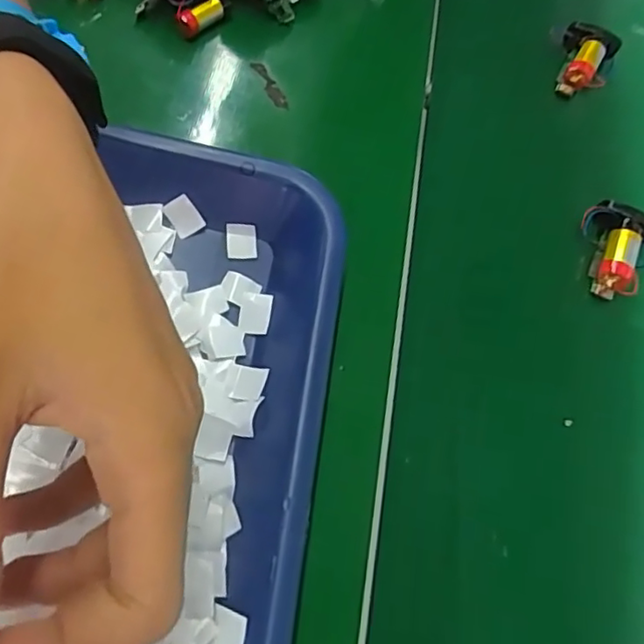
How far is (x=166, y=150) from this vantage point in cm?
27.6

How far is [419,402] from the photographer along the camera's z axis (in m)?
0.308

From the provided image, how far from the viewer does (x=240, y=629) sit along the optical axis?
9.09 inches

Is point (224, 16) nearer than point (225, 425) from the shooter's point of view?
No

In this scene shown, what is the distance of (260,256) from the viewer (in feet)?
0.989

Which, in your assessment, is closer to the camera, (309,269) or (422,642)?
(422,642)

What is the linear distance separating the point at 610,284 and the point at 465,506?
13.8cm

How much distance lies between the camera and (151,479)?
0.448 feet

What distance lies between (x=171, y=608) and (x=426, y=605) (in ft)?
0.513

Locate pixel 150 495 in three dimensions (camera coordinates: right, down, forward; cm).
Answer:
(-4.0, 3.8, 13.8)

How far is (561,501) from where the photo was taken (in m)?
0.304

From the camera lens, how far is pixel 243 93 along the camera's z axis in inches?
13.21

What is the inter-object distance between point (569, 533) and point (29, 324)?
0.254 m

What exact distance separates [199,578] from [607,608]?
17.1 centimetres

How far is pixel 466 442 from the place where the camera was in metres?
0.306

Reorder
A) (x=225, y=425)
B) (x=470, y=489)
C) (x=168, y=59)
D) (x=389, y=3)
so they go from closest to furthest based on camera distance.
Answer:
1. (x=225, y=425)
2. (x=470, y=489)
3. (x=168, y=59)
4. (x=389, y=3)

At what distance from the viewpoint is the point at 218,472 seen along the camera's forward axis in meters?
0.264

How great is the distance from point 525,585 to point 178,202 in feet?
0.745

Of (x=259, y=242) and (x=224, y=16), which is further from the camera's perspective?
(x=224, y=16)

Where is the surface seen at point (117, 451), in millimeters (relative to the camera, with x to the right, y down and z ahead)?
(-47, 28, 135)

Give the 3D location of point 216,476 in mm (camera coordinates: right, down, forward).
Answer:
(-47, 63, 262)

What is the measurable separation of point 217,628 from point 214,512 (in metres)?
0.039

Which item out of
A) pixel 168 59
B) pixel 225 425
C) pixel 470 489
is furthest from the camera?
pixel 168 59
